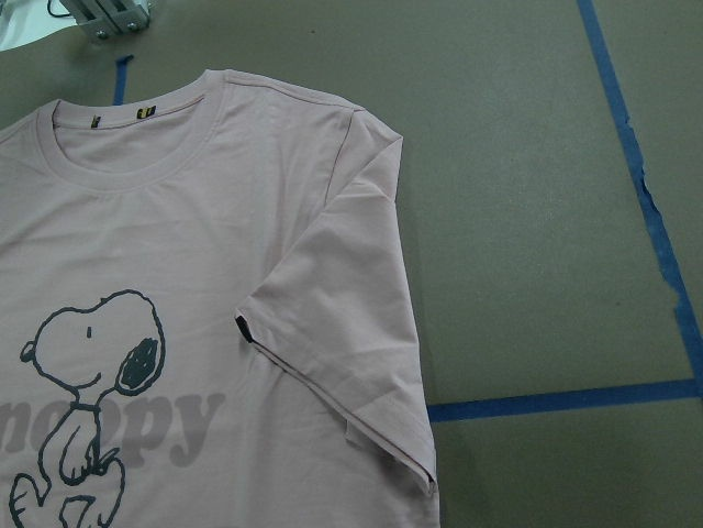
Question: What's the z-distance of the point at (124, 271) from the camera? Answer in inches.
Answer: 15.4

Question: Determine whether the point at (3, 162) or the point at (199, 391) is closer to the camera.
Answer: point at (199, 391)

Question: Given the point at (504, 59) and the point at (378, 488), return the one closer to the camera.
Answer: point at (378, 488)

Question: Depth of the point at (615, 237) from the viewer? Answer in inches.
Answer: 12.6

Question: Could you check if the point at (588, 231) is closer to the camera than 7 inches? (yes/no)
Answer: no

